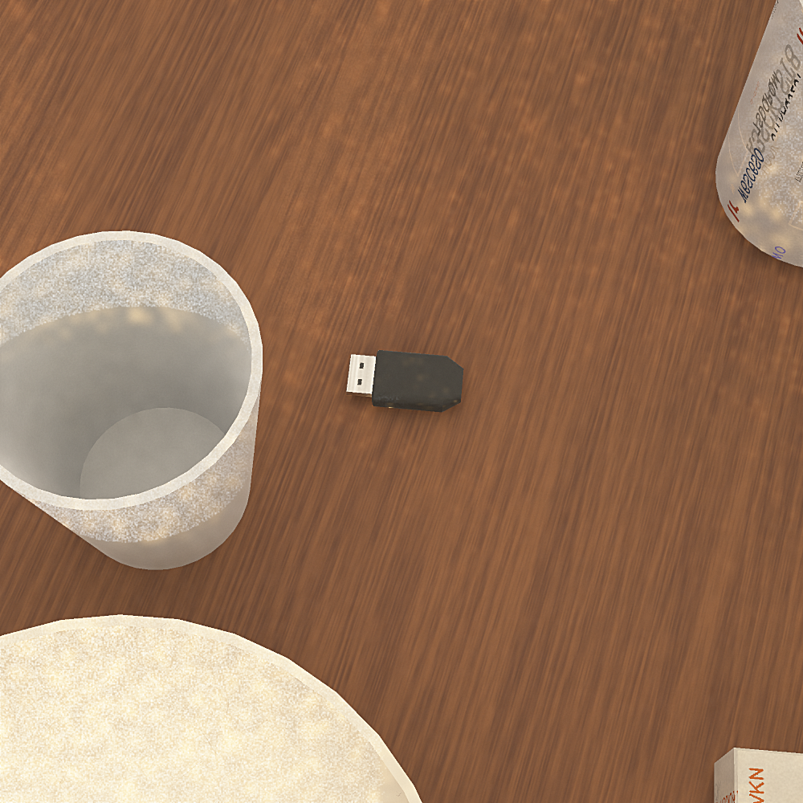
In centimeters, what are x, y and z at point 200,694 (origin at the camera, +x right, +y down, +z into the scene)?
(-5.8, 8.4, 39.4)

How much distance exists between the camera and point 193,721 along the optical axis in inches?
15.72

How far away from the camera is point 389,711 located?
16.66 inches

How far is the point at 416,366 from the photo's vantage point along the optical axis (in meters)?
0.462

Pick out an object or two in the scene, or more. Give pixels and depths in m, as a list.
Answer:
- cup (130, 394): 0.450 m

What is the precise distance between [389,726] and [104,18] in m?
0.295

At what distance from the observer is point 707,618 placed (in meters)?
0.435

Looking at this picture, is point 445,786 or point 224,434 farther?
point 224,434

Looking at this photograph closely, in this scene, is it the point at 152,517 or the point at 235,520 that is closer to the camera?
the point at 152,517

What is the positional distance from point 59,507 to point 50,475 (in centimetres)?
7.2

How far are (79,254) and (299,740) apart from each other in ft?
0.497

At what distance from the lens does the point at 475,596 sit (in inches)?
17.26

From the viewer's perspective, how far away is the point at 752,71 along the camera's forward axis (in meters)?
0.446

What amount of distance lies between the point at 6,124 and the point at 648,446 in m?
0.265

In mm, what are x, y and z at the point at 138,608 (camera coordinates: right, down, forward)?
(-84, 66, 437)

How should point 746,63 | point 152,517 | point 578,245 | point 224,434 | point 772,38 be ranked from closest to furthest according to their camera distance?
point 152,517, point 772,38, point 224,434, point 578,245, point 746,63

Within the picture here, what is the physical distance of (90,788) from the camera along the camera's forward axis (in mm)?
405

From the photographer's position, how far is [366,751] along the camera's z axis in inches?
14.47
